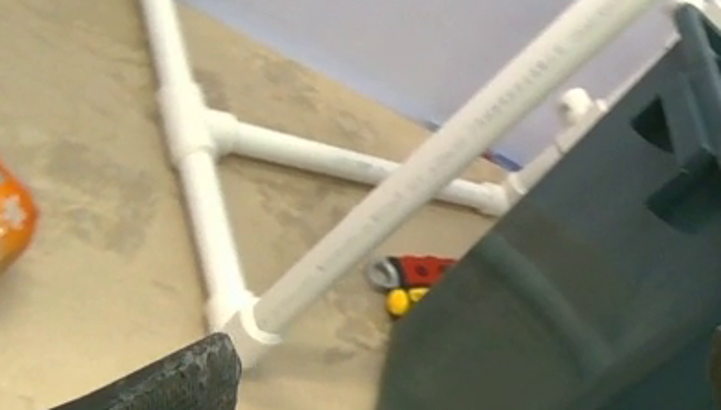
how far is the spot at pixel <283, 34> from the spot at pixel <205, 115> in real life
Close to 21.3 cm.

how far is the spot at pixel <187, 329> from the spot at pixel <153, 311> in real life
Close to 2.4 cm.

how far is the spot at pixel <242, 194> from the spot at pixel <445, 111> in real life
Close to 33.1 cm.

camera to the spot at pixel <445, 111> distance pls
The camera is 91.0 cm from the spot at pixel <445, 111>.

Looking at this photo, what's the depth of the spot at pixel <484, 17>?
Somewhere near 82.2 cm.

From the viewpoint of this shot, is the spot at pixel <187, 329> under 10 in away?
no

